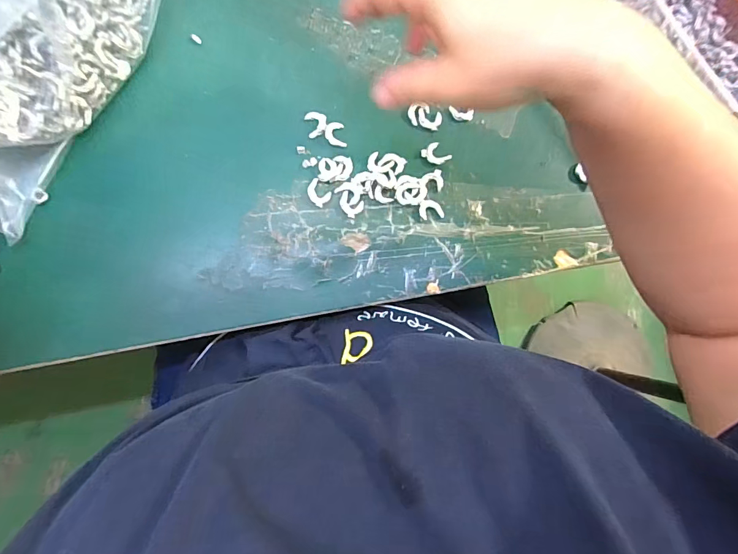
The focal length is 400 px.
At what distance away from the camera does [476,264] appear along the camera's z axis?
31.1cm

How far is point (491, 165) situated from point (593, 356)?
853mm

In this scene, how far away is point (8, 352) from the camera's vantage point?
0.898ft

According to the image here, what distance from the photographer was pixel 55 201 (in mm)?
278

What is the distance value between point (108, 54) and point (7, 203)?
11.9 cm

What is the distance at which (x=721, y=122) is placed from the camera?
6.88 inches

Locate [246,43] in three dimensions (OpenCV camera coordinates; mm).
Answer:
(-94, -178, 303)

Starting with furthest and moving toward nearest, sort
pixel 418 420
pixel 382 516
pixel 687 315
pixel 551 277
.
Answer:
pixel 551 277 → pixel 687 315 → pixel 418 420 → pixel 382 516

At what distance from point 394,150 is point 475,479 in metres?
0.24

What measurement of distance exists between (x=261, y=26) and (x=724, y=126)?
299mm

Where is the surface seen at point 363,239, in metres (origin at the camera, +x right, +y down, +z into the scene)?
(-0.004, -0.028, 0.301)

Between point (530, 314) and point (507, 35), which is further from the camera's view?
point (530, 314)

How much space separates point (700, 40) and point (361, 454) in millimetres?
409

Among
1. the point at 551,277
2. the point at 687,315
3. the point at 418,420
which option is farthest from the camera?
the point at 551,277

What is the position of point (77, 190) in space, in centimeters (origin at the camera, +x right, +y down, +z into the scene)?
(-20.4, -6.0, 28.0)

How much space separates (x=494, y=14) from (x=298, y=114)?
0.17 meters

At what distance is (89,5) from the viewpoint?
26.6 centimetres

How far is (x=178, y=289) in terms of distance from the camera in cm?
28.6

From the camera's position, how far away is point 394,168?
30.6 cm

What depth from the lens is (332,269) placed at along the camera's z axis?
0.30 metres

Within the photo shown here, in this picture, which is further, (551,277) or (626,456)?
(551,277)

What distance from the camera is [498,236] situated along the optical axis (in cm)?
31.5

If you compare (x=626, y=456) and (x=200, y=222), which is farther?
(x=200, y=222)
